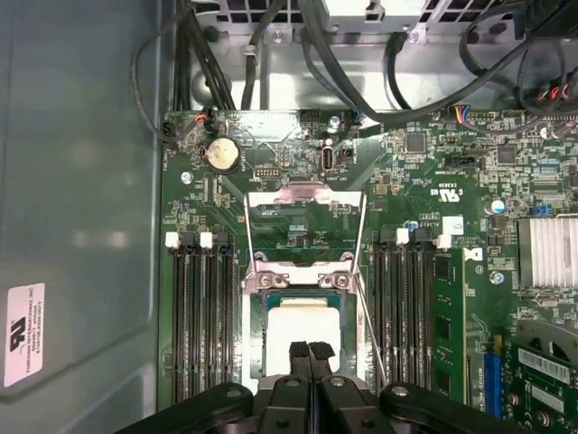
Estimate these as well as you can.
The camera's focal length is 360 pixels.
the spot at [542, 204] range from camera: 22.4 centimeters
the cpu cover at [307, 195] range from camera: 22.6 centimeters
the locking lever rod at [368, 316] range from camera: 21.7 centimeters
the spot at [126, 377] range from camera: 18.7 centimeters
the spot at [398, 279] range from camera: 22.0 centimeters
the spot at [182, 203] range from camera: 22.8 centimeters
